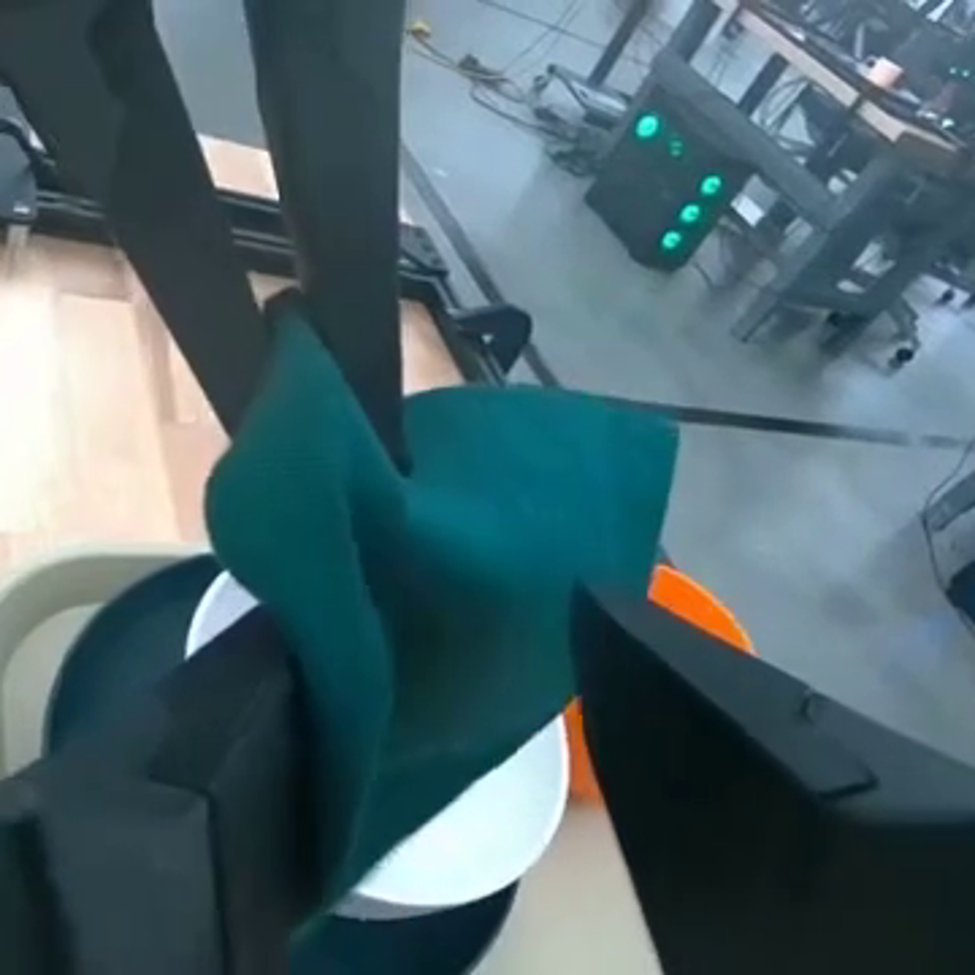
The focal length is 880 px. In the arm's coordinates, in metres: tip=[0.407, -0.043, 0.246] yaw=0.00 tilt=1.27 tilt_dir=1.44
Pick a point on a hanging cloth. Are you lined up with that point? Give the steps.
Hanging cloth: pixel (445, 543)
Spot straight below the gripper: (447, 630)
Offset right in the image ≈ -0.006 m
Offset up in the image ≈ 0.001 m
Image right, in the arm's axes = (cos(yaw), sin(yaw)) = (cos(0.00), sin(0.00)) = (1.000, 0.000)
Image up, in the arm's axes = (-sin(yaw), cos(yaw)) = (0.000, 1.000)
Move = offset right × image right + offset up × image up = -0.006 × (1.000, 0.000) + 0.001 × (0.000, 1.000) = (-0.006, 0.001) m
New position = tip + move = (0.407, -0.043) + (-0.006, 0.001) = (0.401, -0.042) m
Distance to move = √((-0.006)² + 0.001²) = 0.006 m
Lined up (within 0.02 m)? 0.006 < 0.02, so yes
